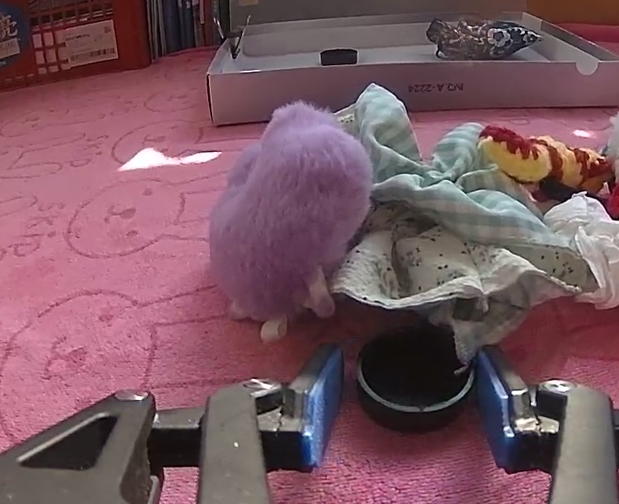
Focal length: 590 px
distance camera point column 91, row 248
In camera coordinates, point column 91, row 248 has a depth of 260 mm.

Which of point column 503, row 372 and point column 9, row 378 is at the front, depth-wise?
Comparing point column 503, row 372 with point column 9, row 378, the nearer to the camera is point column 503, row 372.

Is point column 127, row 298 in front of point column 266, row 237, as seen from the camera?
nope

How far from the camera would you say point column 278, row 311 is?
Looking through the camera, point column 278, row 311 is about 187 mm away.

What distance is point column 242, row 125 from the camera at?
The depth of point column 242, row 125 is 389 mm.

